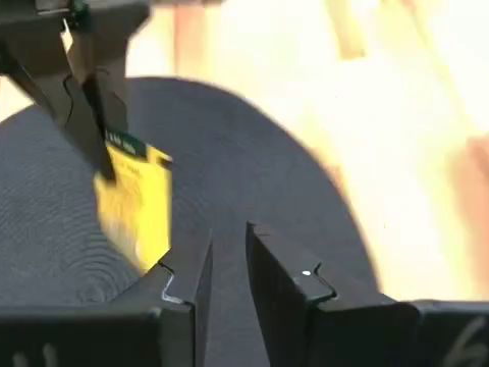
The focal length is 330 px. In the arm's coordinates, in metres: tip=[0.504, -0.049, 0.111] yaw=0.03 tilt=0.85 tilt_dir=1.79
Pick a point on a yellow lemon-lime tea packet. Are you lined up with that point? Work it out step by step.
Yellow lemon-lime tea packet: at (133, 199)
Where the gripper would land, going straight down: (257, 292)
Error right in the image ≈ -0.046 m
Error up in the image ≈ 0.027 m
Image right, in the arm's axes = (cos(yaw), sin(yaw)) = (cos(0.03), sin(0.03)) = (1.000, 0.030)
Image up, in the arm's axes = (-sin(yaw), cos(yaw)) = (-0.030, 1.000)
Move = error right * image right + error up * image up = -0.046 * (1.000, 0.030) + 0.027 * (-0.030, 1.000) = (-0.047, 0.026) m
Target = tip + move = (0.504, -0.049) + (-0.047, 0.026) = (0.457, -0.023) m
Length of the move = sqrt((-0.047)^2 + 0.026^2) = 0.054 m
Lined up (within 0.02 m)? 0.054 >= 0.02, so no
